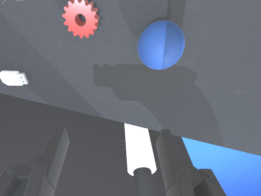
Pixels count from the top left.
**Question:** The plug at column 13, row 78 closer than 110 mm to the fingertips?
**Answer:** Nope

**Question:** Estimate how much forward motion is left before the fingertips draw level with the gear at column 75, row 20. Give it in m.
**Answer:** 0.121 m

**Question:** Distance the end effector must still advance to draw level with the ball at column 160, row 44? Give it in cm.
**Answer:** 8.9 cm

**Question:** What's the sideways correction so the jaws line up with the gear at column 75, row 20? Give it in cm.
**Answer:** Left 4.6 cm

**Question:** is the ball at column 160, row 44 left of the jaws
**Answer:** Nope

